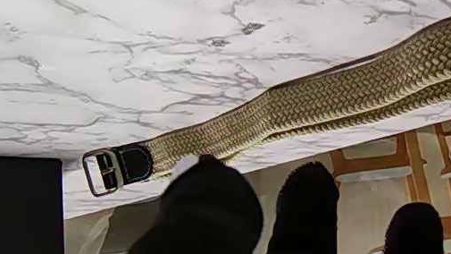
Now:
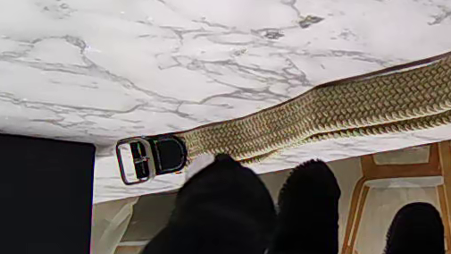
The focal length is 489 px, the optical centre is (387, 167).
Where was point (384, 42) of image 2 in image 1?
[326, 42]
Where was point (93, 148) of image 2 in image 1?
[59, 162]
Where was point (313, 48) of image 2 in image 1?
[260, 53]
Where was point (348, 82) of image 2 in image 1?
[299, 82]
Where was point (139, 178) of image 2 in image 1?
[108, 189]
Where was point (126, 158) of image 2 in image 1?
[93, 171]
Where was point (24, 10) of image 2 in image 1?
out of view
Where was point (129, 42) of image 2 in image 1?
[81, 58]
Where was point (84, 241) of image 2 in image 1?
out of view
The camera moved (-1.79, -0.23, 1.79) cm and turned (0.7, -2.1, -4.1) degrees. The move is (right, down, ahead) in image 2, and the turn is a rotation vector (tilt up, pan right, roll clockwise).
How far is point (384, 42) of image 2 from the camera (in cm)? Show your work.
Same point in image 1: (326, 42)
Lens distortion: small
Corrected for the turn = (326, 42) rotated by (-0.7, 2.1, 4.1) degrees = (353, 45)
Disparity in x = 353 - 384 = -31 px
Pixels from centre = 353 - 387 = -34 px
Depth = (focal length · move right - pixels from centre · move ahead) / disparity = (489 · (-1.79) - (-34) · 1.79) / (-31) = (-875.31 - (-60.86)) / (-31) = -814.45 / (-31) = 26.3 cm
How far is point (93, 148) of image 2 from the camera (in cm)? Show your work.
Same point in image 1: (59, 162)
Lens distortion: small
Corrected for the turn = (59, 162) rotated by (-0.7, 2.1, 4.1) degrees = (85, 146)
Disparity in x = 85 - 93 = -8 px, too small to triangulate
Estimated depth ≈ 45.2 cm
